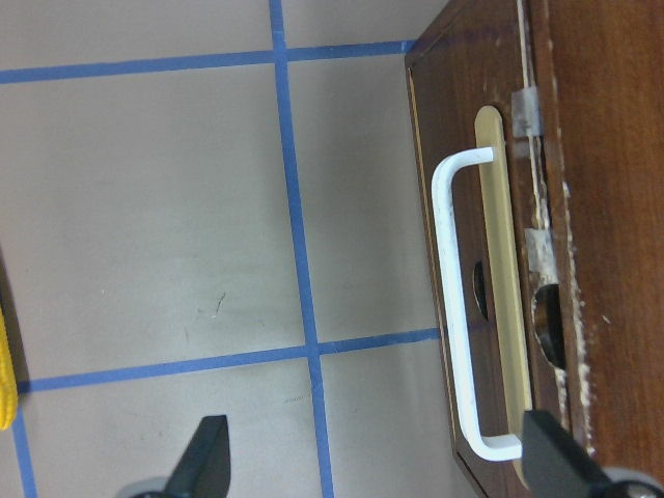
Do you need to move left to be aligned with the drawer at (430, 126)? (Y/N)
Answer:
N.
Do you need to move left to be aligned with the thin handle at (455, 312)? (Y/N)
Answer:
N.
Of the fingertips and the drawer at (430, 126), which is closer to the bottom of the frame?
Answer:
The fingertips.
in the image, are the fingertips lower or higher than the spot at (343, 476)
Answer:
Higher.
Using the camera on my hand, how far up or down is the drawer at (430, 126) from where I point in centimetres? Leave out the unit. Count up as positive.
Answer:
13
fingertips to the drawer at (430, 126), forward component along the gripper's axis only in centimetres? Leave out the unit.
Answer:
21
